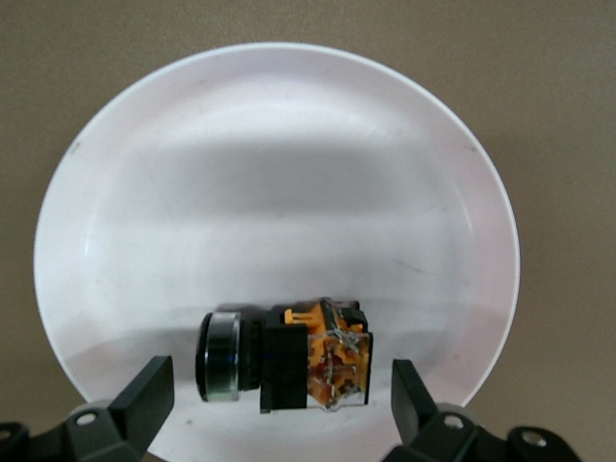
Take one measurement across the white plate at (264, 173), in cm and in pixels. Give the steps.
True size: about 17.9 cm
Edges: (34, 253), (517, 250)
Size in the image = sqrt((517 - 34)^2 + (253 - 250)^2) = 483 px
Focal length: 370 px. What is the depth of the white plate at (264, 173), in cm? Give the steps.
Distance = focal length * true size / size in the image = 370 * 17.9 / 483 = 13.7 cm
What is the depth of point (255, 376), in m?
0.14
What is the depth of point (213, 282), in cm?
16.0
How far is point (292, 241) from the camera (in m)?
0.16
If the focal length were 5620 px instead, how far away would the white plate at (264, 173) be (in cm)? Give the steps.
Distance = focal length * true size / size in the image = 5620 * 17.9 / 483 = 208.3 cm
